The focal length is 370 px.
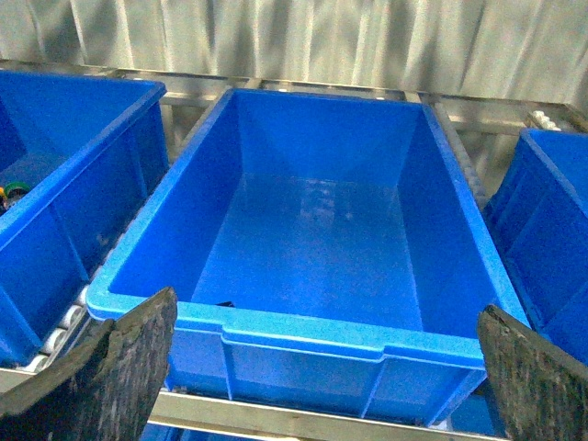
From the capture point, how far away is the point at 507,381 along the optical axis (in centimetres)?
8.9

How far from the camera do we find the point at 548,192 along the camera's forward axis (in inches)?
19.08

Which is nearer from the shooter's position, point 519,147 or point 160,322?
point 160,322

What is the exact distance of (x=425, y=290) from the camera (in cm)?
50.0

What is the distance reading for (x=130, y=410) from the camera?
0.254ft

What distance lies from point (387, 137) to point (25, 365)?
2.107ft

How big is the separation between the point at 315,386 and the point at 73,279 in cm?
34.1

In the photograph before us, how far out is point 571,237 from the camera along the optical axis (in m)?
0.431

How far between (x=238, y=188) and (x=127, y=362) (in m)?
0.676

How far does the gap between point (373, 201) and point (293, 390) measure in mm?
441

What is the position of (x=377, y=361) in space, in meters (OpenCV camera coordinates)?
(0.064, 0.105, 0.282)

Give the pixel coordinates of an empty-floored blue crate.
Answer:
[311, 321]

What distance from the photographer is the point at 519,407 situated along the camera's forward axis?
3.37 inches

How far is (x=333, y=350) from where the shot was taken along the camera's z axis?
0.269 meters

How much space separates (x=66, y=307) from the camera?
46.0cm

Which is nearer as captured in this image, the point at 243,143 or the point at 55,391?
the point at 55,391

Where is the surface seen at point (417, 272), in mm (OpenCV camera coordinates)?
(185, 70, 549)

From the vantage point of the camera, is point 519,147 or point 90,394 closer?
point 90,394
